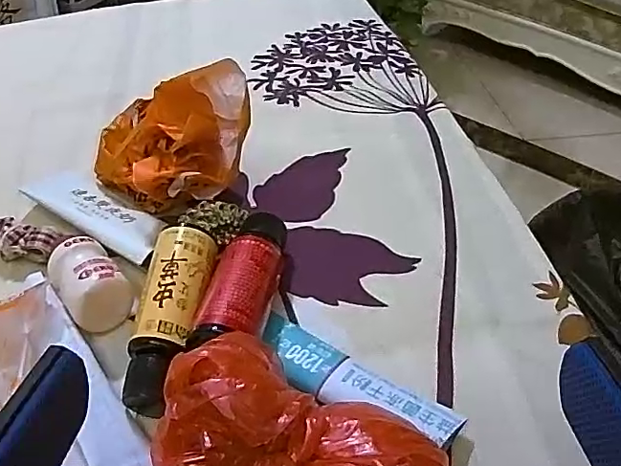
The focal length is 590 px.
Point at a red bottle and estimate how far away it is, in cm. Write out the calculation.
Pixel: (232, 284)
Edge pixels: (211, 279), (271, 303)
Apparent size = √((271 − 211)² + (303 − 279)²) = 65 px
True size ≈ 2.3 cm
Distance from the camera = focal length × true size ÷ apparent size = 590 × 2.3 ÷ 65 = 20.9 cm
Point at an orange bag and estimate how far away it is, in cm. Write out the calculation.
Pixel: (177, 128)
Edge pixels: (152, 91), (206, 198)
Apparent size = √((206 − 152)² + (198 − 91)²) = 120 px
True size ≈ 5.1 cm
Distance from the camera = focal length × true size ÷ apparent size = 590 × 5.1 ÷ 120 = 25.1 cm
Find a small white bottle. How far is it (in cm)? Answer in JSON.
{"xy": [88, 277], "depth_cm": 19.6}
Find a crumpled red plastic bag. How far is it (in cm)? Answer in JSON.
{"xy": [296, 436], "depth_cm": 14.1}
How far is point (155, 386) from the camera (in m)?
0.176
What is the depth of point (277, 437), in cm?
13.7
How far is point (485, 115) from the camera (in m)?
1.456
